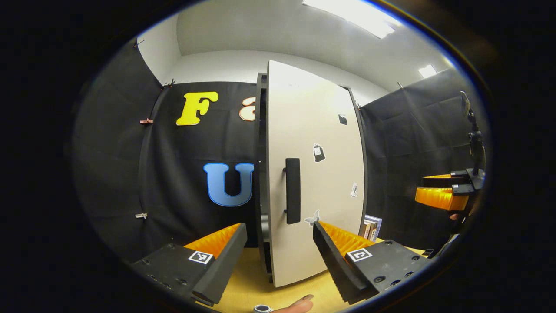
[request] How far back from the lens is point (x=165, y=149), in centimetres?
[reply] It's roughly 70.4 centimetres from the lens.
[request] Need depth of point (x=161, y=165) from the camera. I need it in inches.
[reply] Around 26.8 inches.
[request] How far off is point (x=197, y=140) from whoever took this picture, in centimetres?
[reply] Estimated at 78.0 centimetres.
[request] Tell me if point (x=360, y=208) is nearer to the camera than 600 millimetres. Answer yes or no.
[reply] yes
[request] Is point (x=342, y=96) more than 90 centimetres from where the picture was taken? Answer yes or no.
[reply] no
